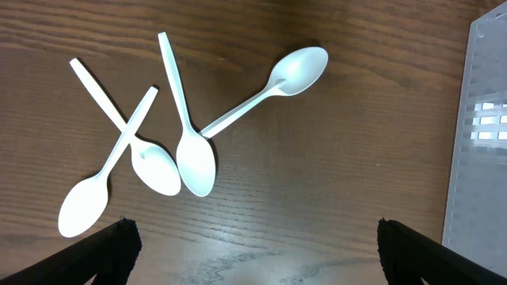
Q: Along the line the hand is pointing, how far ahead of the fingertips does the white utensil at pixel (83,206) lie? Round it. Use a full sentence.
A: The gripper's remaining advance to be level with the white utensil at pixel (83,206) is 5 in.
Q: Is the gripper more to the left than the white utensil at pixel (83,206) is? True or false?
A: false
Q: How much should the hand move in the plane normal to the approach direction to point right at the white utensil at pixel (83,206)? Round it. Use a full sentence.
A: Move the gripper 7 in to the left and 4 in down.
